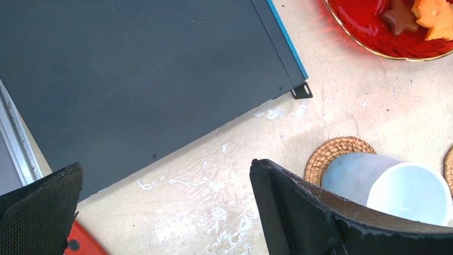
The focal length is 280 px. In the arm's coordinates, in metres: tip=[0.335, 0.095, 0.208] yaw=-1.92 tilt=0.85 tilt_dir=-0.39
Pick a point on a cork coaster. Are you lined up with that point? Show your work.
Cork coaster: pixel (339, 146)
Where the gripper would land, going straight down: (170, 145)
Error right in the image ≈ 0.214 m
Error up in the image ≈ -0.004 m
Image right, in the arm's axes = (cos(yaw), sin(yaw)) = (cos(-1.92), sin(-1.92)) = (-0.342, -0.940)
Image up, in the arm's axes = (-sin(yaw), cos(yaw)) = (0.940, -0.342)
Move = error right × image right + error up × image up = 0.214 × (-0.342, -0.940) + (-0.004) × (0.940, -0.342) = (-0.077, -0.200) m
New position = tip + move = (0.335, 0.095) + (-0.077, -0.200) = (0.258, -0.105) m
Length of the move = √((-0.077)² + (-0.200)²) = 0.214 m
Lined up (within 0.02 m)? 0.214 ≥ 0.02, so no
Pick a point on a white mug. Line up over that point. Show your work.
White mug: pixel (392, 186)
Where the gripper would land, going straight down: (170, 145)
Error right in the image ≈ 0.248 m
Error up in the image ≈ -0.044 m
Image right, in the arm's axes = (cos(yaw), sin(yaw)) = (cos(-1.92), sin(-1.92)) = (-0.342, -0.940)
Image up, in the arm's axes = (-sin(yaw), cos(yaw)) = (0.940, -0.342)
Move = error right × image right + error up × image up = 0.248 × (-0.342, -0.940) + (-0.044) × (0.940, -0.342) = (-0.126, -0.218) m
New position = tip + move = (0.335, 0.095) + (-0.126, -0.218) = (0.209, -0.123) m
Length of the move = √((-0.126)² + (-0.218)²) = 0.252 m
Lined up before the move (within 0.02 m)? 0.252 ≥ 0.02, so no
